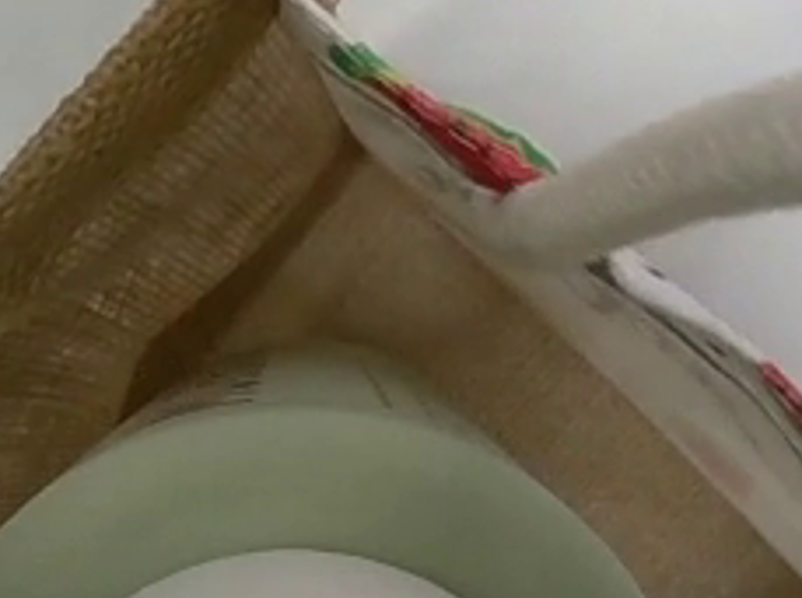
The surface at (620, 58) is 0.0 centimetres above the table.
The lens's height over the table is 31.7 centimetres.
